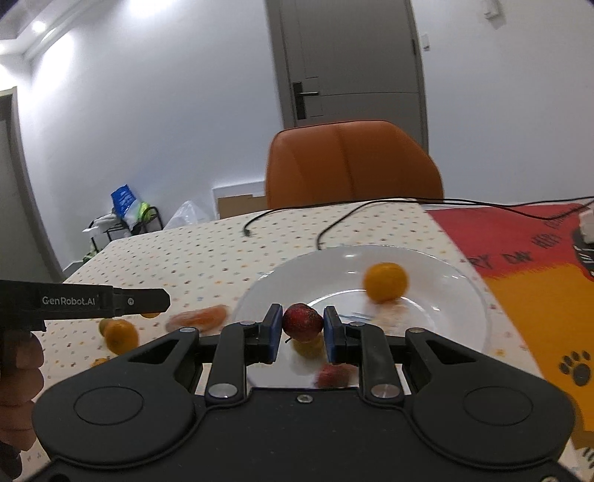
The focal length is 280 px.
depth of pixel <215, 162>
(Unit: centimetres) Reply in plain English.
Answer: Roughly 169 centimeters.
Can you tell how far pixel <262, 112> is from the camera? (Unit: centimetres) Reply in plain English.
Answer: That's 155 centimeters.
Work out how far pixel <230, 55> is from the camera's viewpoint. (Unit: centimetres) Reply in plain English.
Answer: That's 137 centimeters.
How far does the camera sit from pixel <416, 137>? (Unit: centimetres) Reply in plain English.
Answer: Roughly 156 centimeters.
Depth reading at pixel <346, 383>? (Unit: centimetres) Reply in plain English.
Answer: The depth is 17 centimeters.
